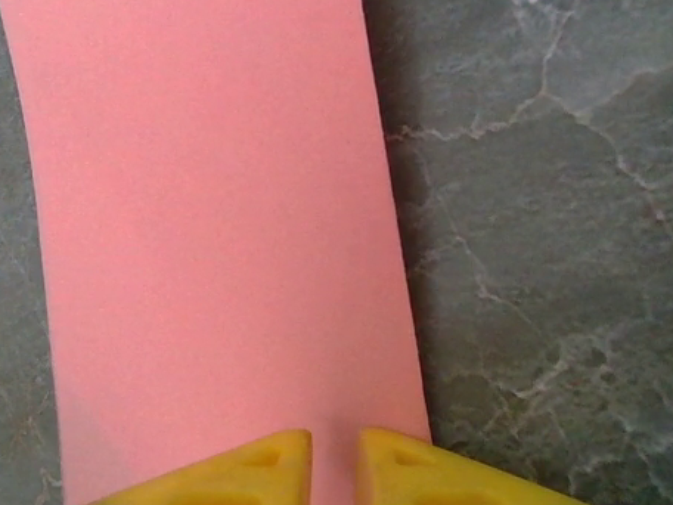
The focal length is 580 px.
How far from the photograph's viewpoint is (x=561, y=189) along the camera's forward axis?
7.0 cm

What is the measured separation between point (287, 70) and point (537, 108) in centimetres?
3.9

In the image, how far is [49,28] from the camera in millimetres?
125

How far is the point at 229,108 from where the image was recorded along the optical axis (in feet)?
0.321

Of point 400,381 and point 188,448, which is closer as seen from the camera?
point 400,381

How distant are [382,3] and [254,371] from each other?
65 mm

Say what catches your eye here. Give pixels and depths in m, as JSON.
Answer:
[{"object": "sheet", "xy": [201, 185], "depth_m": 0.105}]

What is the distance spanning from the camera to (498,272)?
7.6 centimetres

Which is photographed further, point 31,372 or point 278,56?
point 31,372

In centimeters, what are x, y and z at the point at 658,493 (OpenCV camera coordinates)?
(3.9, 2.9, 6.9)

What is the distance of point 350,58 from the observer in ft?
0.272

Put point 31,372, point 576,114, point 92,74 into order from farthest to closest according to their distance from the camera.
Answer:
1. point 31,372
2. point 92,74
3. point 576,114

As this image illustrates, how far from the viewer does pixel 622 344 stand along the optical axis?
0.227ft

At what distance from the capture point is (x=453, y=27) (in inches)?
2.92

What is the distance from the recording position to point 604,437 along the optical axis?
0.072 metres

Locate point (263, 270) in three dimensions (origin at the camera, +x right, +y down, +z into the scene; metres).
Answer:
(-0.013, 0.003, 0.099)

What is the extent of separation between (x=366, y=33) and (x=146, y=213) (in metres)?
0.059
